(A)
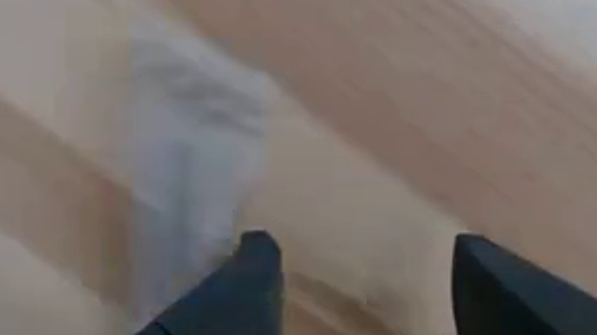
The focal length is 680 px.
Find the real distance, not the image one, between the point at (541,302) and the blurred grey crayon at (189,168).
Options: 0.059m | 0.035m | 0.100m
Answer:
0.059m
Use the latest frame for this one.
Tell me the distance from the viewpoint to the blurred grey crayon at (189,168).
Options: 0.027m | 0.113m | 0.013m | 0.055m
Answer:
0.113m
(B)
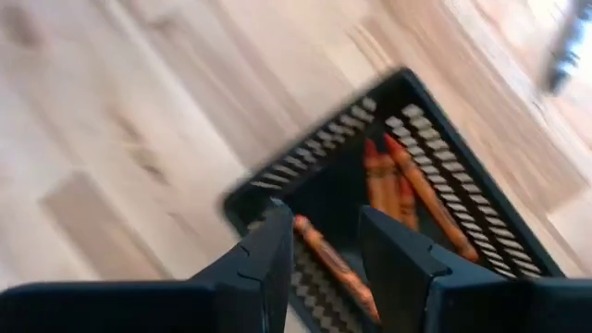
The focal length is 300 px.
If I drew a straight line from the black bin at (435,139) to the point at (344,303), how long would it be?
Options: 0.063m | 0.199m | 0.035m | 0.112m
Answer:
0.112m
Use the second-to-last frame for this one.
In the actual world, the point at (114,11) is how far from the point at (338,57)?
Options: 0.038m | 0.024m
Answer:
0.038m
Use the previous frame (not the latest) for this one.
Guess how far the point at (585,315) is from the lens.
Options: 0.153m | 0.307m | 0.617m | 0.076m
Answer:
0.076m
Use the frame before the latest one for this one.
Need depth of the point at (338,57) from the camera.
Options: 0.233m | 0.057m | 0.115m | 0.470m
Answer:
0.115m
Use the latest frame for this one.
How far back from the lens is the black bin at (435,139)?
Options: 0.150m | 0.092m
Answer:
0.150m
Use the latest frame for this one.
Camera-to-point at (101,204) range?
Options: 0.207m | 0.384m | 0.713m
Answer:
0.207m
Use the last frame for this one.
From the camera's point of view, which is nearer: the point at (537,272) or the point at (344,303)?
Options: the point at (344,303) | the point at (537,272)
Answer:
the point at (537,272)
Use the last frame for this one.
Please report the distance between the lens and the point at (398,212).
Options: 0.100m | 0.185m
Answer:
0.185m
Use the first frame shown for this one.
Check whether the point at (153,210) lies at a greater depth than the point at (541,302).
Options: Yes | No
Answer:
Yes
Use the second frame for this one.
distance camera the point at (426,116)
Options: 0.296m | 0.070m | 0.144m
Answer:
0.144m
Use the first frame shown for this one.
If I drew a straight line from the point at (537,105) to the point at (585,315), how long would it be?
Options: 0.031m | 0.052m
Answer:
0.052m
